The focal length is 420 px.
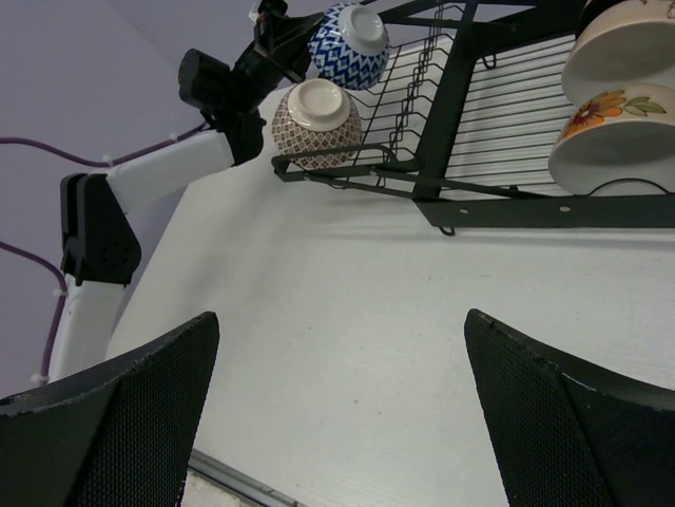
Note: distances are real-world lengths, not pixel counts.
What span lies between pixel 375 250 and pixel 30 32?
29.40 inches

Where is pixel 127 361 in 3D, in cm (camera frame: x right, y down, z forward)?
(-5.1, 2.4, 9.7)

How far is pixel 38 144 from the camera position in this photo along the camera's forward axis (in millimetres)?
744

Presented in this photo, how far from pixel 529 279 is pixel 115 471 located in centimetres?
40.5

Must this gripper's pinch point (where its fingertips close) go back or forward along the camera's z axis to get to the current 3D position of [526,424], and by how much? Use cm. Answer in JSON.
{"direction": "back", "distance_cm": 5.0}

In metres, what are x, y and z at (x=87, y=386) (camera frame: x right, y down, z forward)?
(-0.052, 0.025, 0.082)

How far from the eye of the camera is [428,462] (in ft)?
1.261

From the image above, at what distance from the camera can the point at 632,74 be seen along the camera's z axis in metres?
0.395

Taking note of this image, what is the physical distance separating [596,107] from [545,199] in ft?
0.274

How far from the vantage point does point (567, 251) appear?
406 mm

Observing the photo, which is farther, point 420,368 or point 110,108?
point 110,108

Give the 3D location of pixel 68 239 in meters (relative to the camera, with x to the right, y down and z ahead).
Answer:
(-0.328, -0.025, 0.485)

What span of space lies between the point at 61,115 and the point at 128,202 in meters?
0.415

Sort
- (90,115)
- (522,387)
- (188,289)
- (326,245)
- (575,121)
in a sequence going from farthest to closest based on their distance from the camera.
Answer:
(90,115)
(188,289)
(326,245)
(575,121)
(522,387)

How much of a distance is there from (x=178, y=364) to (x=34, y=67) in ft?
2.940

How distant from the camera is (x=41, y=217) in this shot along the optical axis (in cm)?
75.3

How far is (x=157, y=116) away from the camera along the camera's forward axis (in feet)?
3.044

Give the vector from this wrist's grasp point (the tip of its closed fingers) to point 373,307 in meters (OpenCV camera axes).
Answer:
(0.035, 0.039, 0.351)

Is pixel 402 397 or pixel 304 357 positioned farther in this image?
pixel 304 357

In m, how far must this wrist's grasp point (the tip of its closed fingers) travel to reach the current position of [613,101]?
0.302

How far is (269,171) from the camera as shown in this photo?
0.768m

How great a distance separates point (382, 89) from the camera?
0.695 m

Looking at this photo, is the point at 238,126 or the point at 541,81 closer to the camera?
the point at 541,81

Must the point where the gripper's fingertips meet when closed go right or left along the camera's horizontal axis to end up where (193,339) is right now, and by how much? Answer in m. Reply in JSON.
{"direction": "left", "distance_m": 0.044}

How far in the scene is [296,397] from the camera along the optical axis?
0.499 meters

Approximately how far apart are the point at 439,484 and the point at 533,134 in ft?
1.278

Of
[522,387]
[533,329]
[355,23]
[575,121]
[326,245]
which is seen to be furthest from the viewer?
[326,245]
